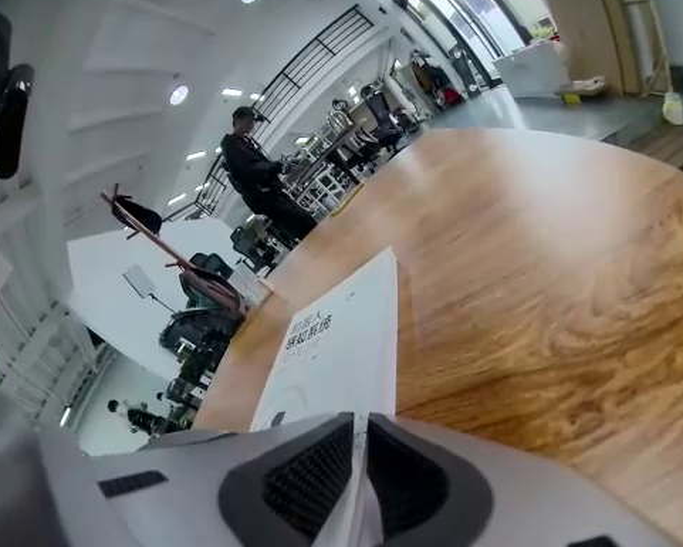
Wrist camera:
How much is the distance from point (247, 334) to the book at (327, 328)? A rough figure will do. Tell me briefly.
The real-world distance between point (247, 334) and the book at (327, 328) is approximately 45 centimetres.
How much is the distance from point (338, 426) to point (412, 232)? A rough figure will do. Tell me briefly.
The real-world distance between point (338, 426) and point (412, 232) is approximately 22 centimetres.
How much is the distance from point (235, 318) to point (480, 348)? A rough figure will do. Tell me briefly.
The real-world distance between point (235, 318) and point (480, 348) is approximately 96 centimetres.
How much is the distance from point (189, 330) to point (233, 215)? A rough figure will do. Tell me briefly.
The real-world distance between point (189, 330) and point (233, 215) is approximately 397 centimetres.
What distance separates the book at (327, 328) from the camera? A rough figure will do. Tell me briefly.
The range from the camera to the book at (327, 328) is 23 centimetres.
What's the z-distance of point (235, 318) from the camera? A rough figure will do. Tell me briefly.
In camera coordinates, point (235, 318) has a depth of 88 centimetres.
